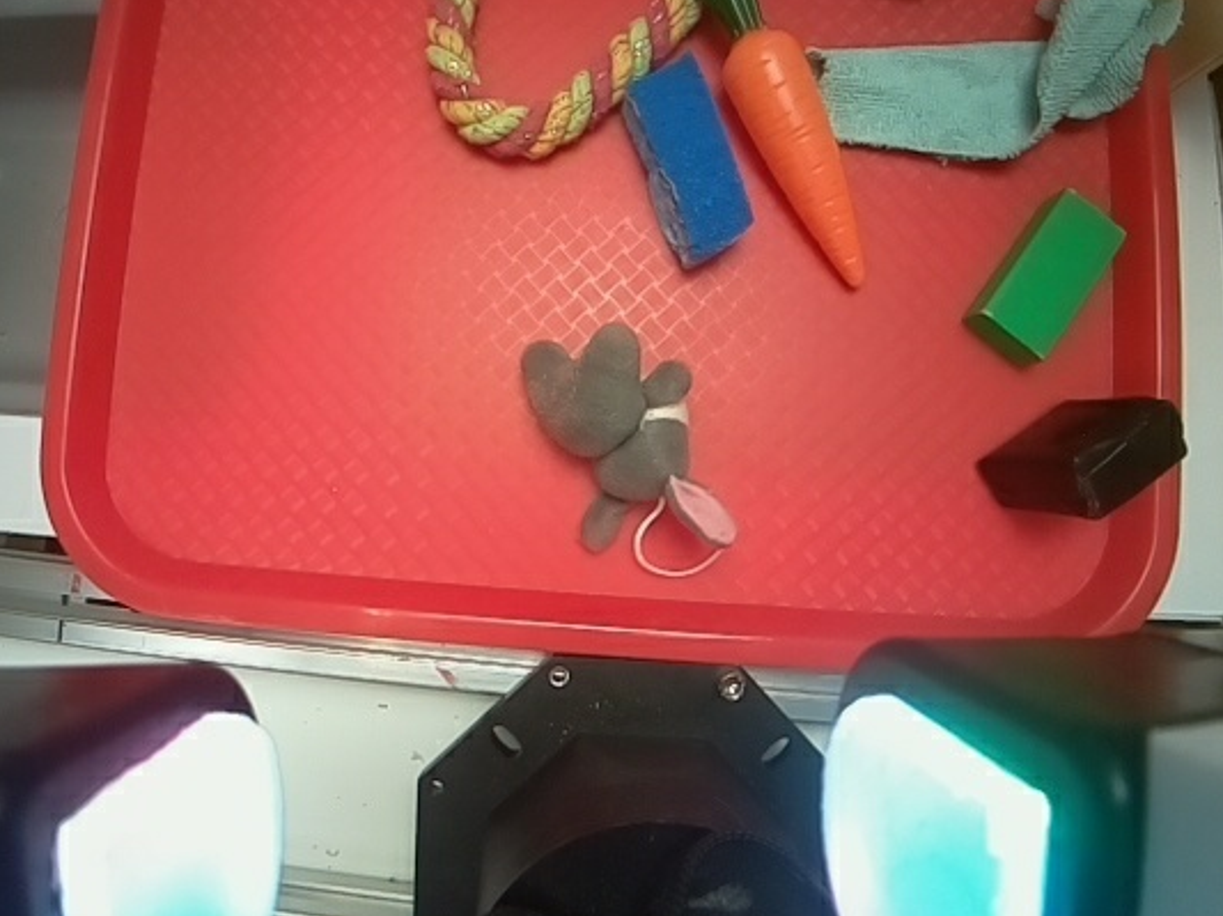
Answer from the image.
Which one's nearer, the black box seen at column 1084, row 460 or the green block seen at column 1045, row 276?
The black box is closer to the camera.
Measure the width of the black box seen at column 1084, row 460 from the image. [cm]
I'd say 5.9 cm.
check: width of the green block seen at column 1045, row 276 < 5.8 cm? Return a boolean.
true
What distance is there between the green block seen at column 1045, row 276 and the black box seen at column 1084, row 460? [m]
That's roughly 0.076 m.
